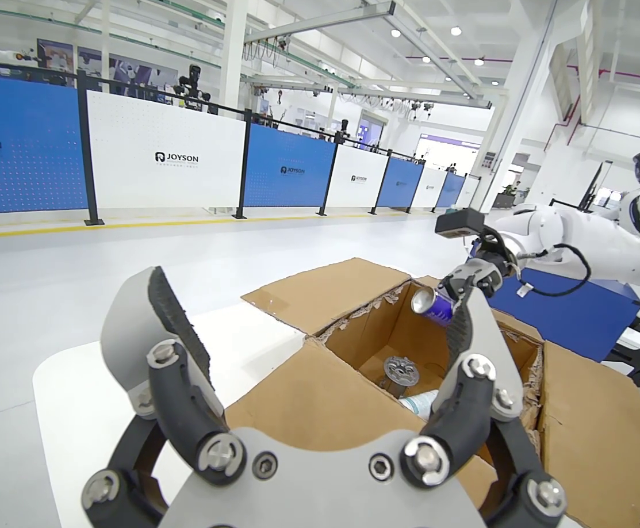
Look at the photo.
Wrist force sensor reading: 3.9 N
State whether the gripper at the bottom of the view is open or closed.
Open

Less than 2.1 m from the camera: is that where pixel [434, 247] is?
no

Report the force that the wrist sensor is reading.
3.9 N

Which is farther away in this picture, pixel [470, 177] or the spot at [432, 305]?
pixel [470, 177]

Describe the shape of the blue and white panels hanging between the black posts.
Rectangular

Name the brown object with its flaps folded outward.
A cardboard box

Tell me the distance from the viewpoint to pixel [68, 215]. Use meters.
2.30 m

Work out which of pixel [299, 77] and pixel [121, 234] is closer to the camera.
pixel [121, 234]

